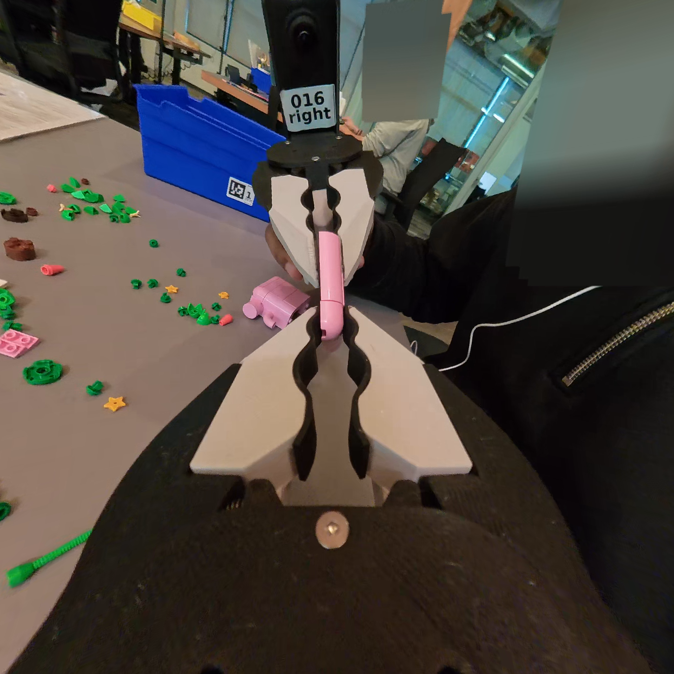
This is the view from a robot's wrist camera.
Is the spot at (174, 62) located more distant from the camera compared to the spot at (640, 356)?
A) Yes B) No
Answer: A) Yes
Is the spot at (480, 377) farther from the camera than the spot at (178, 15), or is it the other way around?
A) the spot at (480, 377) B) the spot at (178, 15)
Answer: B) the spot at (178, 15)
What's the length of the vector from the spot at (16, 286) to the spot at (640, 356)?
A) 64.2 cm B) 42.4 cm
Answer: B) 42.4 cm
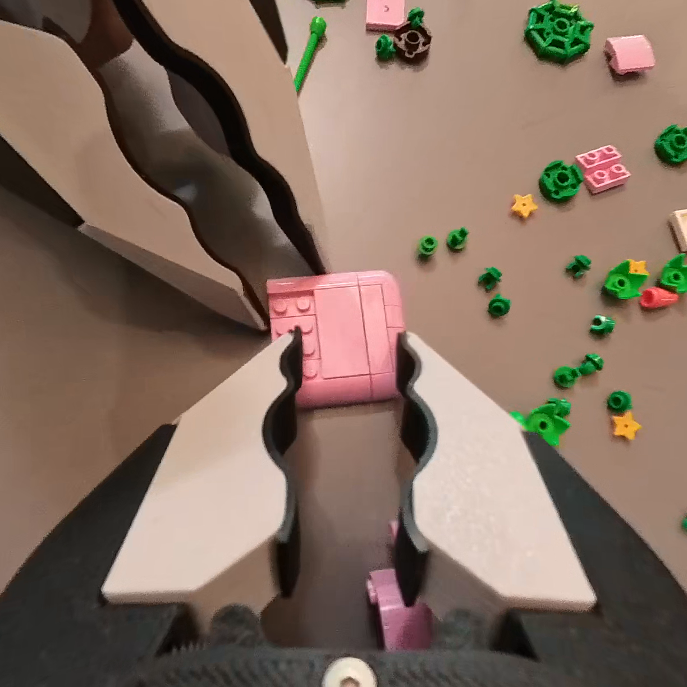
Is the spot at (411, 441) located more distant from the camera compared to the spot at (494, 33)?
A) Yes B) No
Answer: B) No
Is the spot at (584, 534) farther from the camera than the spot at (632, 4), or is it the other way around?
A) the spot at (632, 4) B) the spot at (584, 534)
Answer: A) the spot at (632, 4)
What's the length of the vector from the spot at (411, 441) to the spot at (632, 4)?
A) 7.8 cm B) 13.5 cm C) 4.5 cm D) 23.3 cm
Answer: D) 23.3 cm
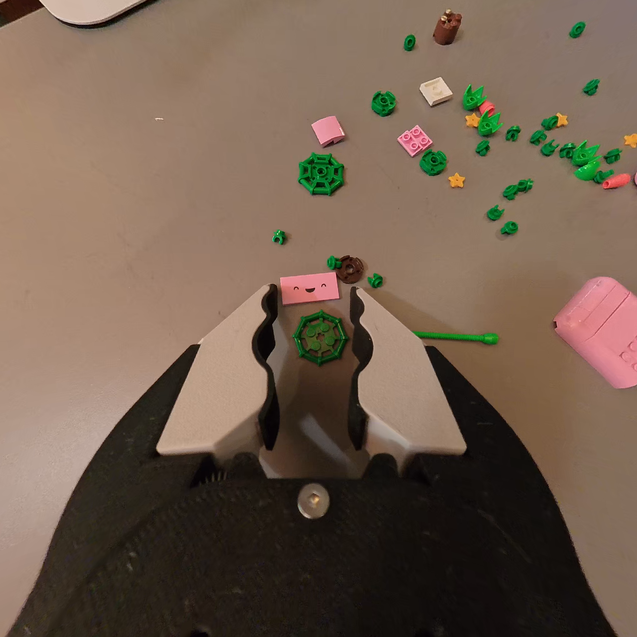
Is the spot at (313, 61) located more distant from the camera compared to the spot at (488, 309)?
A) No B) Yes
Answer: B) Yes
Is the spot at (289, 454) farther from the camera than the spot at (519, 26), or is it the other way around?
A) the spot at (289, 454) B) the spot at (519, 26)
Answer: B) the spot at (519, 26)
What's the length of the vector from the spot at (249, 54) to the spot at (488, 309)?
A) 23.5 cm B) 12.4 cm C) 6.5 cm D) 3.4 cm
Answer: A) 23.5 cm
